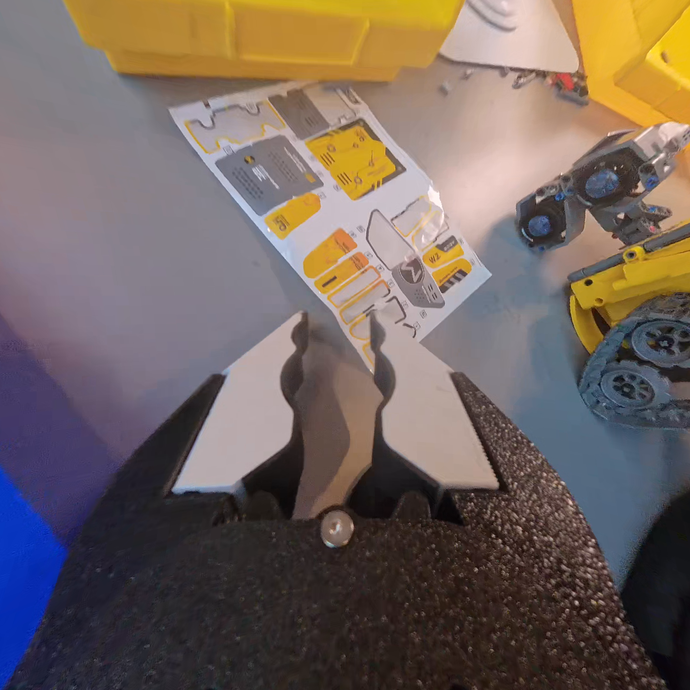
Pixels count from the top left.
### How much larger is the depth of point 461,74 than that of point 358,187?
~6.6 cm

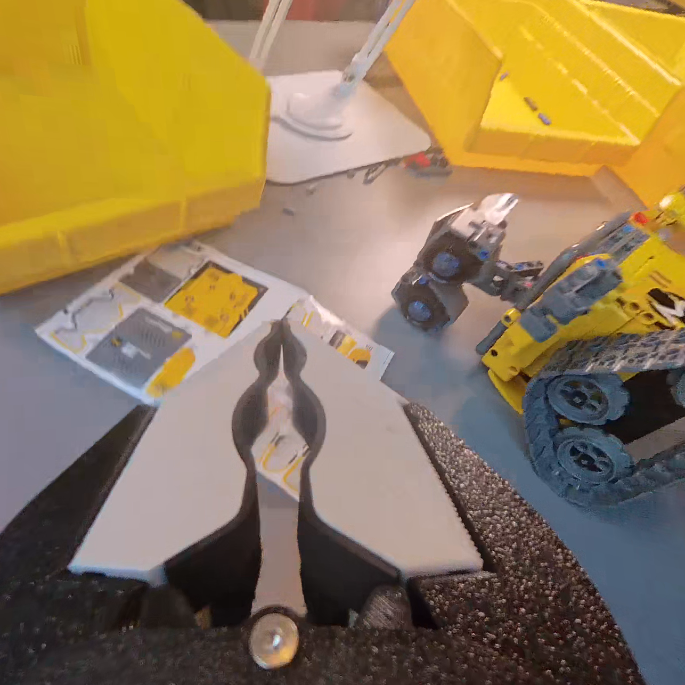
### How much larger is the depth of point 427,186 than that of point 490,643?
~39.7 cm

